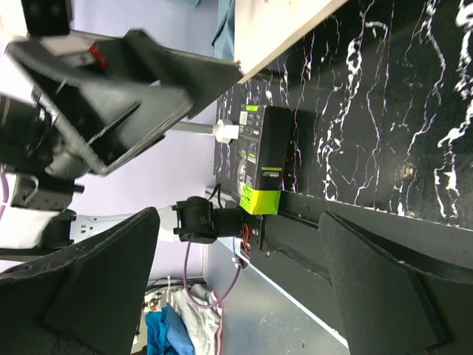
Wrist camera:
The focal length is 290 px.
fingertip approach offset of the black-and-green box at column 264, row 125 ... 0.280 m
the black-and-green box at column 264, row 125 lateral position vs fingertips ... Right by 0.043 m
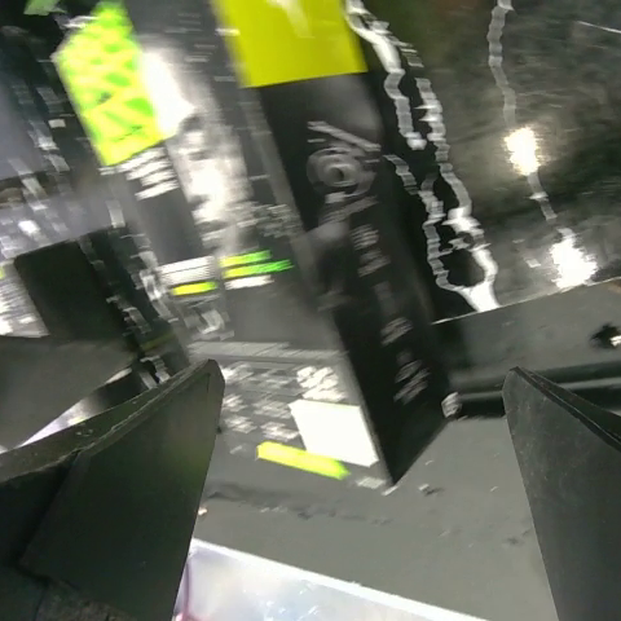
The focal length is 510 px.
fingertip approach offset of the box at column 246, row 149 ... 0.052 m
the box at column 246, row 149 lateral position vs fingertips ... Left by 0.033 m
